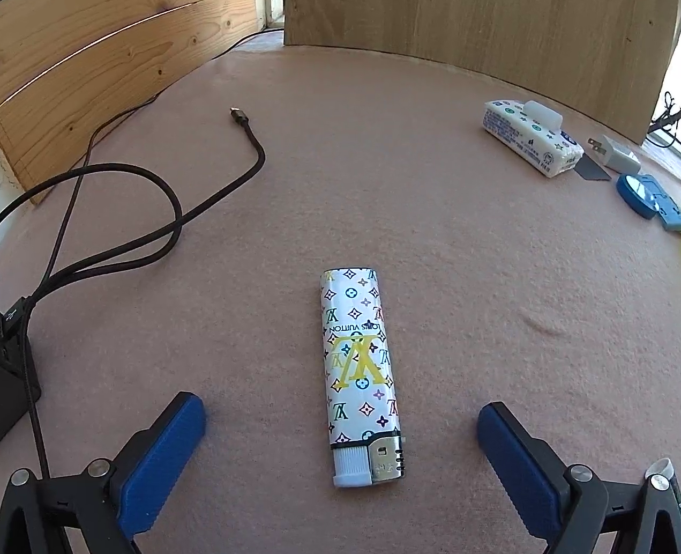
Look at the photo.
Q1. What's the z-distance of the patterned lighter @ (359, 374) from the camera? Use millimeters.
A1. 106 millimeters

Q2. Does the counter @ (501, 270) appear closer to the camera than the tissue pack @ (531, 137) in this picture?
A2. yes

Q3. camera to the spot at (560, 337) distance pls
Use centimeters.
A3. 12.7 centimeters

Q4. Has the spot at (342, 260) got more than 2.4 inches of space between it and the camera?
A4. yes

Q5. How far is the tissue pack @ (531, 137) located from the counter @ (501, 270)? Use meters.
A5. 0.126 meters

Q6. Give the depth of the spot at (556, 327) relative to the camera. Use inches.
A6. 5.1 inches

